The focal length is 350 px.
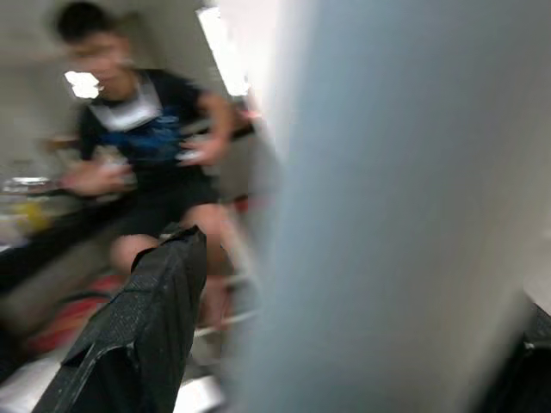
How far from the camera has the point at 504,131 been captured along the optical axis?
0.259 ft

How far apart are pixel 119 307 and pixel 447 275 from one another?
0.070m

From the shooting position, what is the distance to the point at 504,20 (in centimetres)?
7.5

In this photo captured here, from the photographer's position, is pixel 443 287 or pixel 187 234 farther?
pixel 187 234

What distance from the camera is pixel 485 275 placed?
0.250 ft

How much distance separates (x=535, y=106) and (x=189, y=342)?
99 millimetres

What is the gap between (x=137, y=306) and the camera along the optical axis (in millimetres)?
69

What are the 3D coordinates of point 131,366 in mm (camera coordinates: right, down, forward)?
(-26, 30, 62)

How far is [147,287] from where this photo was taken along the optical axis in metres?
0.074

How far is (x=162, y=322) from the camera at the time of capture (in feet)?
0.231

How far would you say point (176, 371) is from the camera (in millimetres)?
77

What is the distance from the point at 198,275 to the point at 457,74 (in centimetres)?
8.3

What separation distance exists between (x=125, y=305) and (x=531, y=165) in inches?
3.85

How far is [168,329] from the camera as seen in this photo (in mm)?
73

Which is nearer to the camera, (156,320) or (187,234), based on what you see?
(156,320)

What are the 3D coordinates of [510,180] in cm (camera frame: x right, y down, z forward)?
(5.7, -0.5, 8.3)

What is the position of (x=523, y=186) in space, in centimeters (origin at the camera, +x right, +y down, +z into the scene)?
(6.1, -0.4, 8.4)

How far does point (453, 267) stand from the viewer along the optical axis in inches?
3.08

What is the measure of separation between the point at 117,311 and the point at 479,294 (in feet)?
0.248

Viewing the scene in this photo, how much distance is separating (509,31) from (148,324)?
0.097 m
